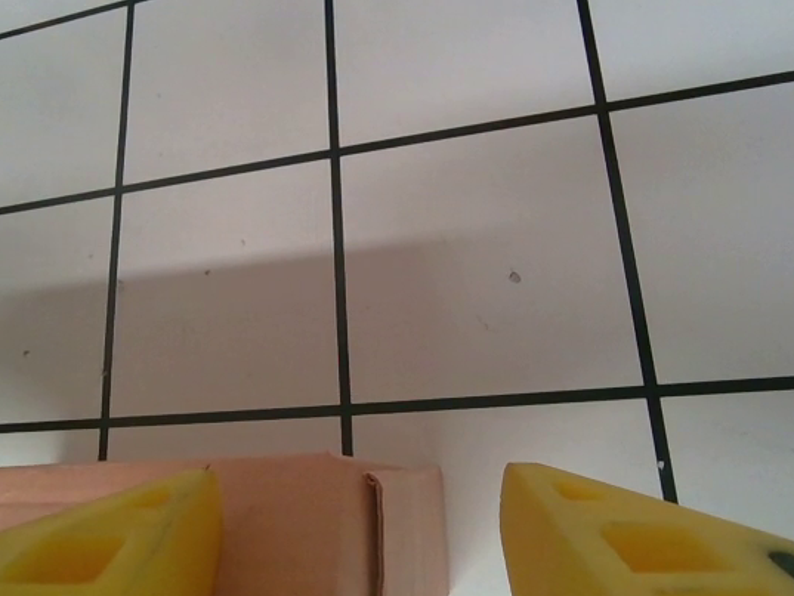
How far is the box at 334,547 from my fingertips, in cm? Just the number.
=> 0.9
